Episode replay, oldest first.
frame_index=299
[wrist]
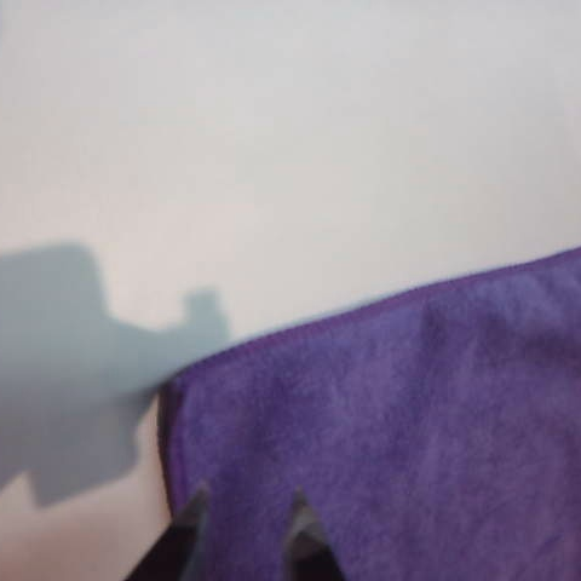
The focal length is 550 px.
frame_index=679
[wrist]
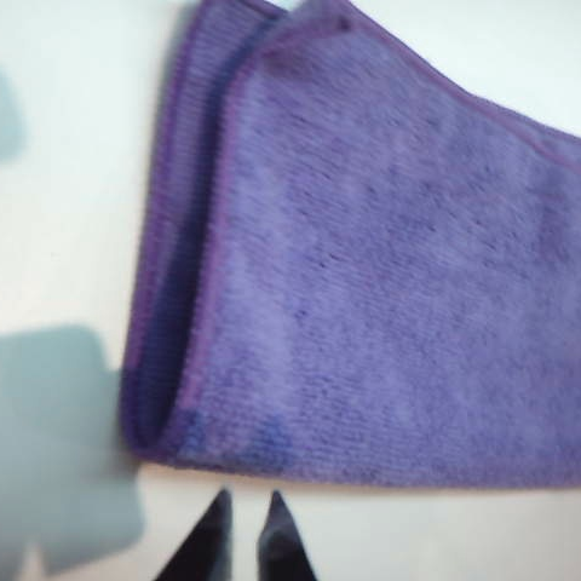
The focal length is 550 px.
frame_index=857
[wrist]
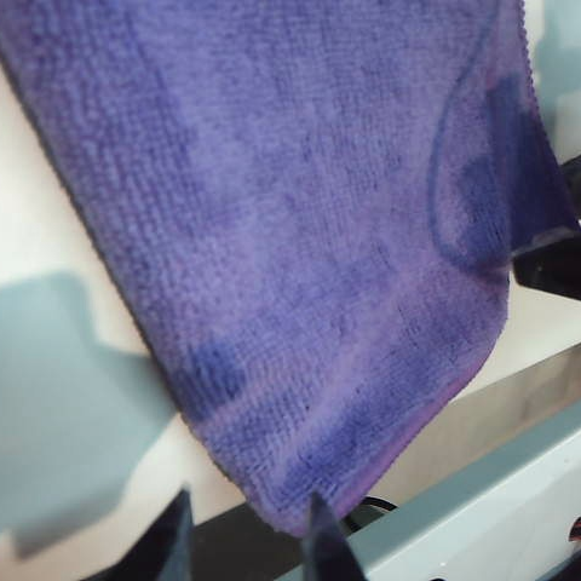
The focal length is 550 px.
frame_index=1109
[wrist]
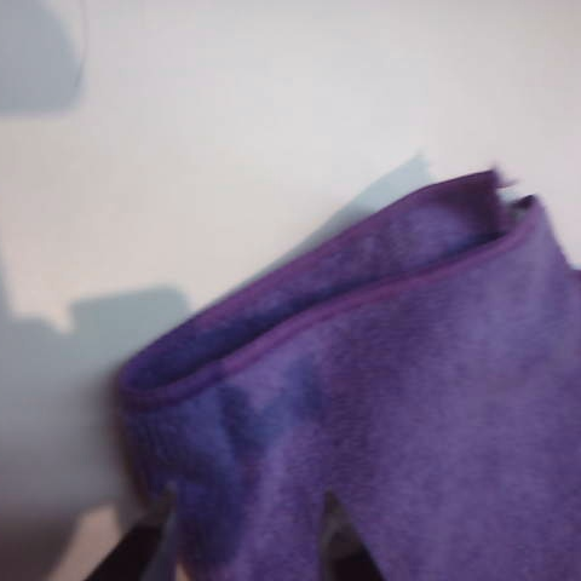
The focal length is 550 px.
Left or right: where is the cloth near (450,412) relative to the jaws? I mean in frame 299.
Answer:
Right.
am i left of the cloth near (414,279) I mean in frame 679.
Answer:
Yes.
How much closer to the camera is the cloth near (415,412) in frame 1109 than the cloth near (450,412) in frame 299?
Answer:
4.1 centimetres.
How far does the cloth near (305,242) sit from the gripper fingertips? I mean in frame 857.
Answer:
7.1 centimetres.
